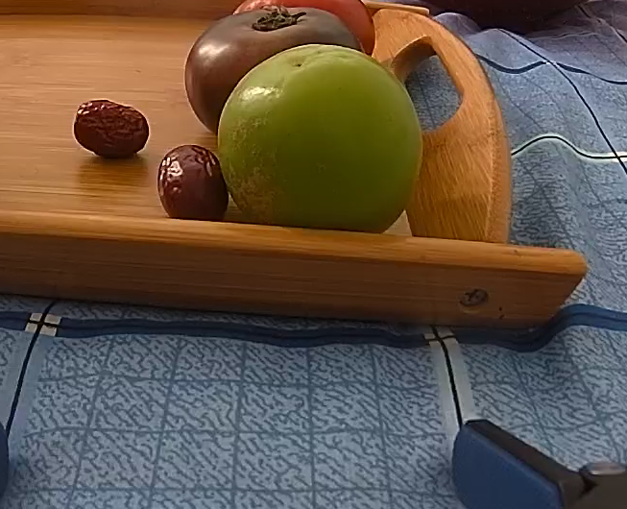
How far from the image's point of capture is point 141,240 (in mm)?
178

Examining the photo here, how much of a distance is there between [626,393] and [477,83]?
0.132 meters

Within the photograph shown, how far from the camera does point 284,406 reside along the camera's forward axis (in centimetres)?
16.6

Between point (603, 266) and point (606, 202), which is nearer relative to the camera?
point (603, 266)

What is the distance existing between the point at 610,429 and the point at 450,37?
194mm

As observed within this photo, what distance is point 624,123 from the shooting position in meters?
0.320

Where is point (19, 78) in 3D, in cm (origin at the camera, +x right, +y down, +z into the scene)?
(-13.2, -8.0, 29.8)

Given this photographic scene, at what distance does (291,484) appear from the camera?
0.481ft

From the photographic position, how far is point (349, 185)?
191mm

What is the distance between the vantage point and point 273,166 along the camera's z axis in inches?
7.50

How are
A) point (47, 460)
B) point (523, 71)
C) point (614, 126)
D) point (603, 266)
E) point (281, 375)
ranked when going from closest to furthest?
point (47, 460) → point (281, 375) → point (603, 266) → point (614, 126) → point (523, 71)

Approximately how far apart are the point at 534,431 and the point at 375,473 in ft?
0.138

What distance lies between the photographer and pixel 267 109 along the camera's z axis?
0.625 ft

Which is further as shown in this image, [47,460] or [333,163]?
[333,163]

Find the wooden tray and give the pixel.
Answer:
(48, 242)

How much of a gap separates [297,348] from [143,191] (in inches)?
3.22

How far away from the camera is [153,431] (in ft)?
0.508

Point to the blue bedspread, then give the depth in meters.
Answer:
[242, 410], 0.164 meters

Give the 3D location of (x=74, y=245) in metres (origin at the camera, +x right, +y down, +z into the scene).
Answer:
(-0.062, -0.002, 0.178)
